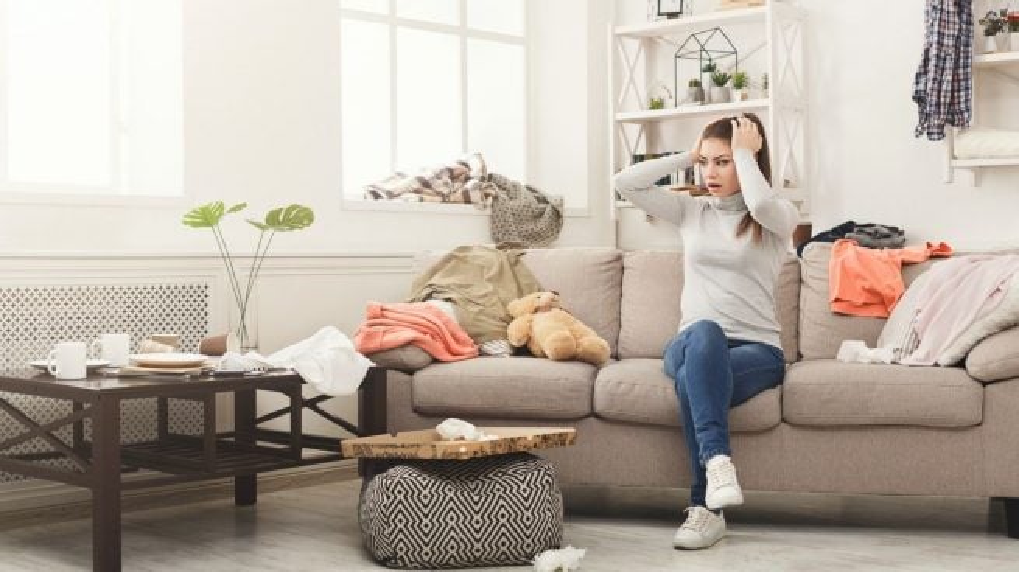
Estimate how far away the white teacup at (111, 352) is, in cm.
372.8
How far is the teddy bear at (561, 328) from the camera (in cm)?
413.7
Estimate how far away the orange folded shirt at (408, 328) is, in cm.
408.6
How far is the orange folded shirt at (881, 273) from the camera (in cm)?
415.6
